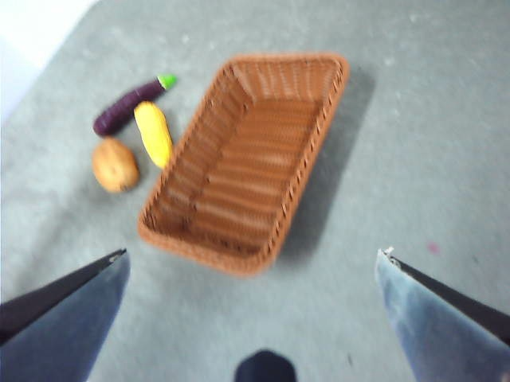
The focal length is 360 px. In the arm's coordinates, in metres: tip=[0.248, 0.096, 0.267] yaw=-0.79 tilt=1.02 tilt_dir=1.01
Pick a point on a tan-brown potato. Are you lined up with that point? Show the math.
Tan-brown potato: at (115, 165)
Going straight down, the gripper lands at: (356, 367)
Offset right in the picture ≈ -0.298 m
Offset up in the picture ≈ 0.272 m
Picture right, in the arm's axes = (cos(yaw), sin(yaw)) = (cos(-0.79), sin(-0.79)) = (0.704, -0.710)
Picture up, in the arm's axes = (-sin(yaw), cos(yaw)) = (0.710, 0.704)
Move = offset right * picture right + offset up * picture up = -0.298 * (0.704, -0.710) + 0.272 * (0.710, 0.704) = (-0.017, 0.403) m
Goal = tip + move = (0.248, 0.096) + (-0.017, 0.403) = (0.231, 0.499) m
Length of the move = sqrt((-0.017)^2 + 0.403^2) = 0.403 m
Lined up (within 0.02 m)? 0.403 >= 0.02, so no
